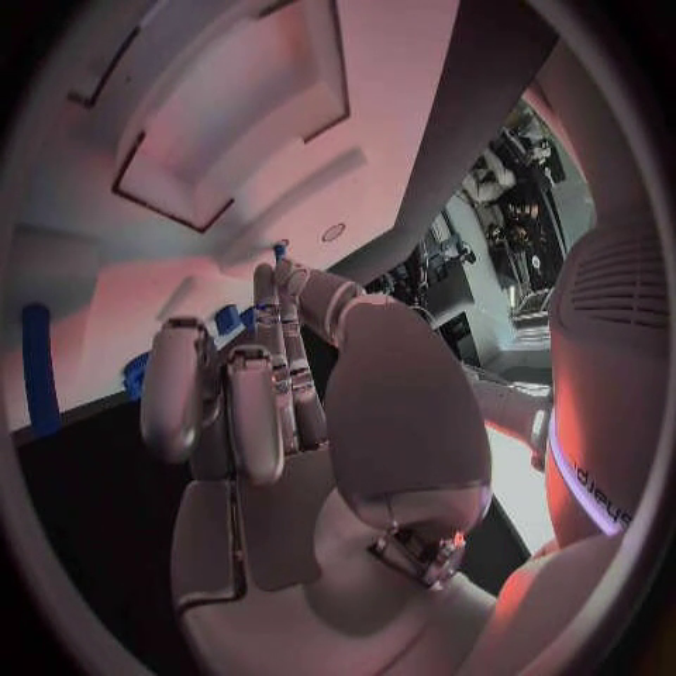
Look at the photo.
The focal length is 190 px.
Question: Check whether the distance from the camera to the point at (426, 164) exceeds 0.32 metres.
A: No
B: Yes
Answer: A

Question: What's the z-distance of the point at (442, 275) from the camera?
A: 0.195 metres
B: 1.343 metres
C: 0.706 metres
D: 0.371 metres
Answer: B

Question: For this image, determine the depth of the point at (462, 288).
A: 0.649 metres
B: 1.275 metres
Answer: B

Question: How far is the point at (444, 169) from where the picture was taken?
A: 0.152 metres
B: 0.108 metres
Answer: A

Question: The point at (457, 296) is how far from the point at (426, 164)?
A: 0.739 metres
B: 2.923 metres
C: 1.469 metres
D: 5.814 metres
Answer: C

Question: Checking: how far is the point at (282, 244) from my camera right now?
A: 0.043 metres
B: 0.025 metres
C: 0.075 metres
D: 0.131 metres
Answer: D

